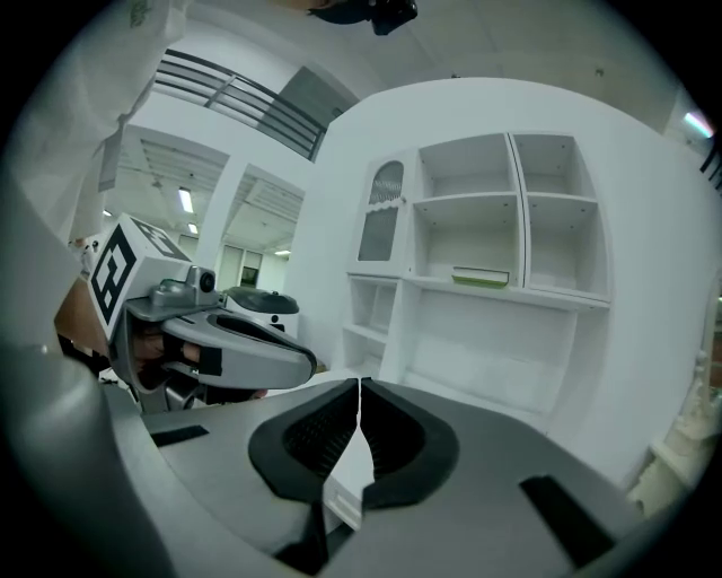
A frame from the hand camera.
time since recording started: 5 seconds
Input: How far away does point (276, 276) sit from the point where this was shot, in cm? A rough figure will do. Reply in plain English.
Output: Looks like 505cm.
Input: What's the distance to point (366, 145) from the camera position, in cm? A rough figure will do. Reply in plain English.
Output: 136cm.
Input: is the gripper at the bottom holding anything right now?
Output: it doesn't look like it's holding anything, since its black-lined jaws look empty.
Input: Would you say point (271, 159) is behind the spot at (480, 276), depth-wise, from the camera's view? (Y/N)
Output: Y
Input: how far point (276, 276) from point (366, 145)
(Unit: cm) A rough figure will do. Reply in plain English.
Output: It comes to 469cm.
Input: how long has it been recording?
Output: 5 seconds
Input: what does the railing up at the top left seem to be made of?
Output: dark metal
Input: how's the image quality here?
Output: it's a bit soft and dim, with strong fisheye distortion and dark corners.
